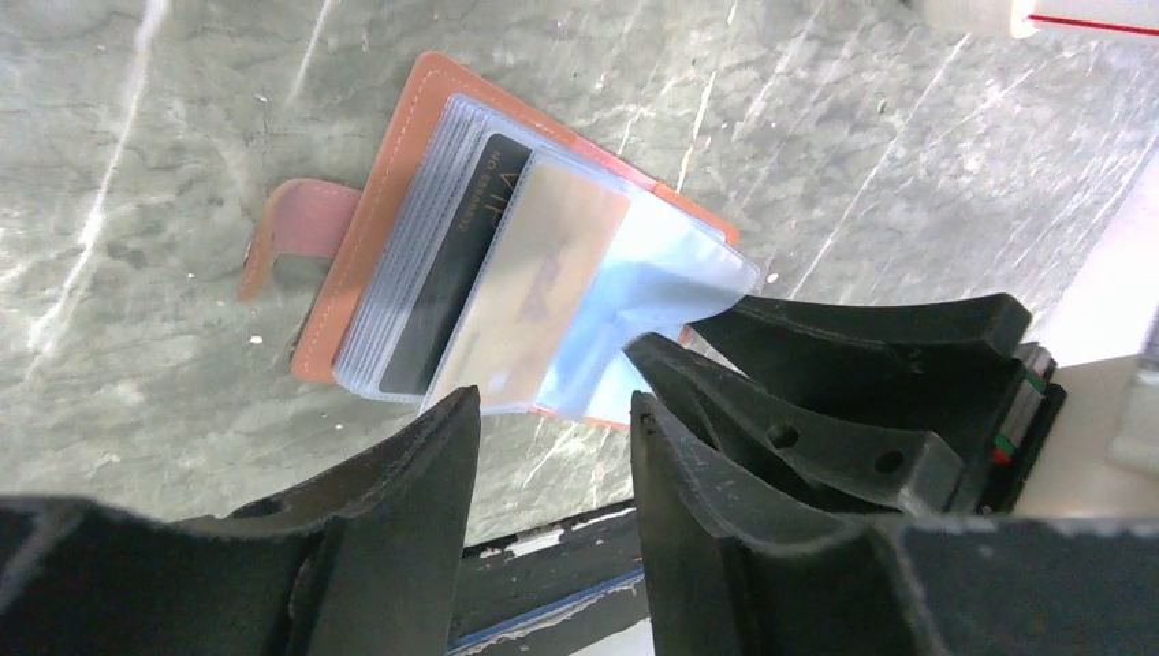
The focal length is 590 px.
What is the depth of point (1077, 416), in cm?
15.1
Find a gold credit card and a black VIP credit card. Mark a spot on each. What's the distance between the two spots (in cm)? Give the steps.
Gold credit card: at (565, 212), depth ≈ 18.4 cm
Black VIP credit card: at (444, 293), depth ≈ 17.8 cm
Difference across the image ≈ 4.4 cm
Depth difference = 18.4 − 17.8 = 0.6 cm
Total distance = √(difference across the image² + depth difference²) = √(4.4² + 0.6²) = 4.4 cm
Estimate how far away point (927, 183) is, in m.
0.34
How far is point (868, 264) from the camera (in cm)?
34.9
